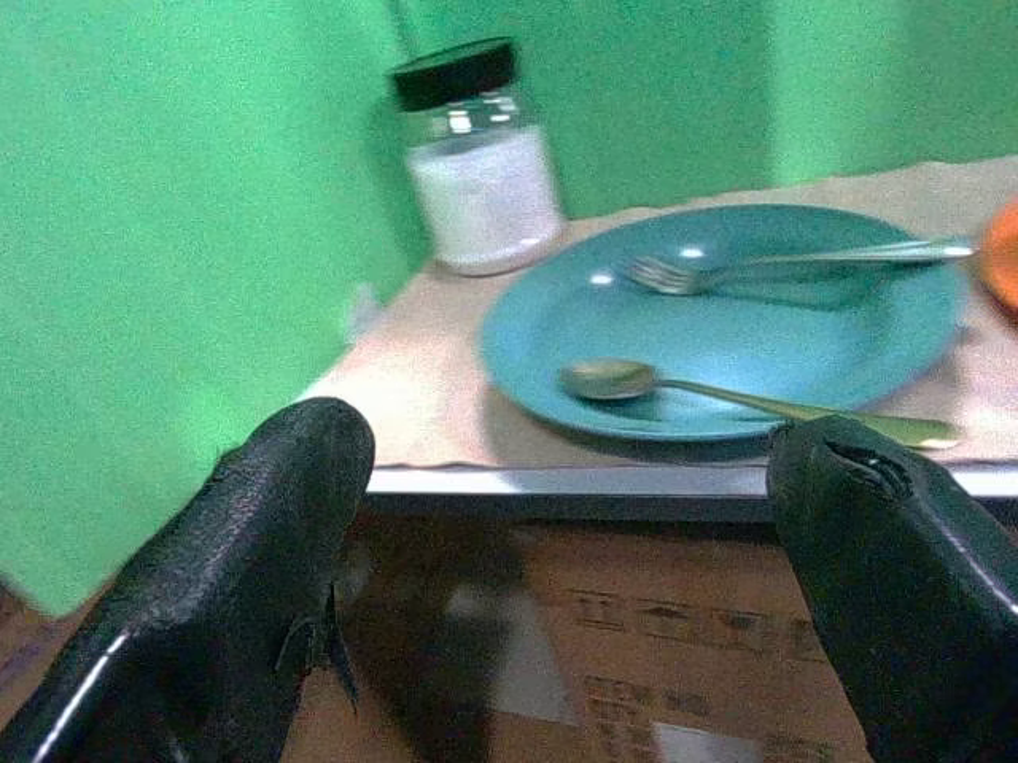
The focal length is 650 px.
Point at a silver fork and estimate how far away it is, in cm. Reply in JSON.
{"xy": [662, 277], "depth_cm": 40.4}
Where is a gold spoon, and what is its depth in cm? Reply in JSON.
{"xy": [606, 377], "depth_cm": 32.4}
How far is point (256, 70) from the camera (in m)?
0.400
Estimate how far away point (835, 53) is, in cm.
45.1
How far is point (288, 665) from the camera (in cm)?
7.2
